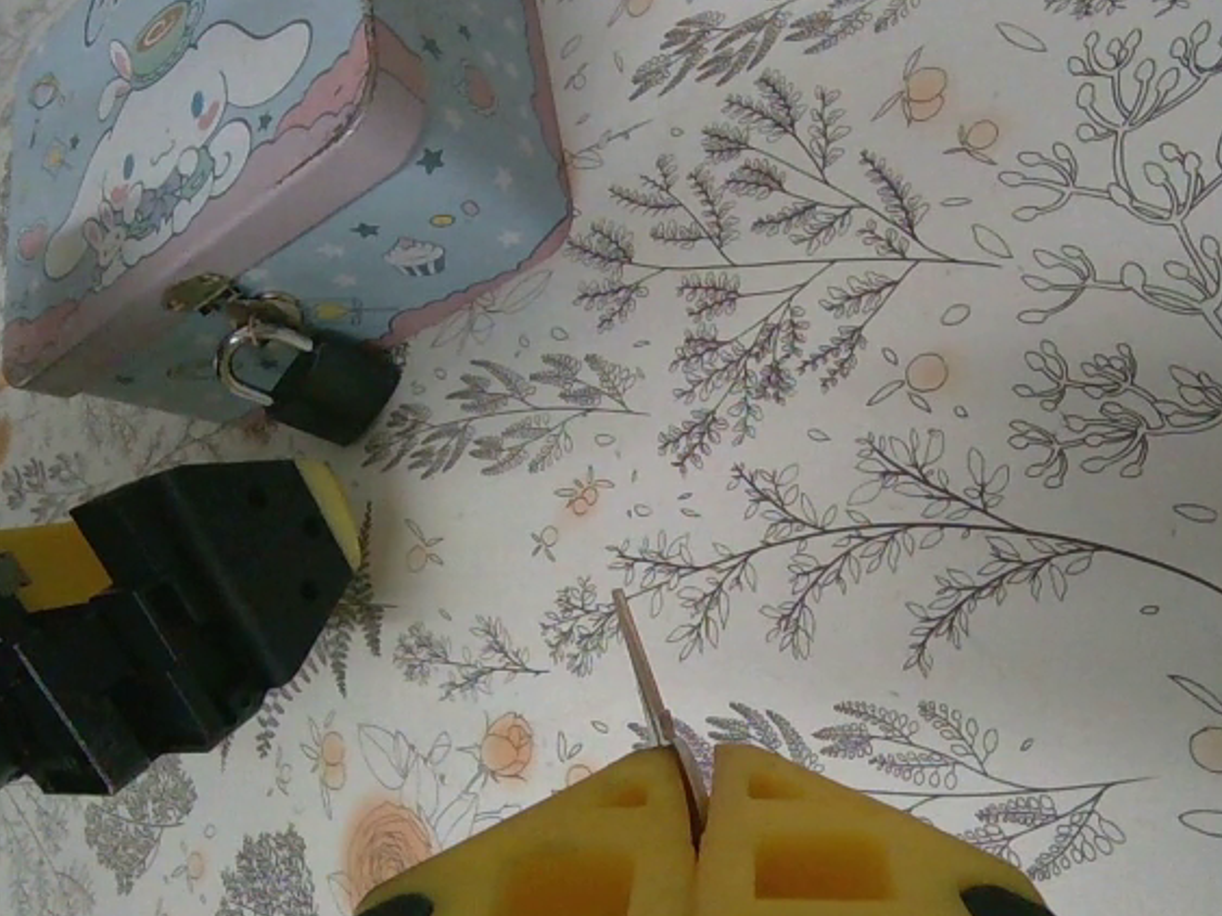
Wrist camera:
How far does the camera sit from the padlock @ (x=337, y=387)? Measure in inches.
10 inches from the camera.
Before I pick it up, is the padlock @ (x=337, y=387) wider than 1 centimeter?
yes
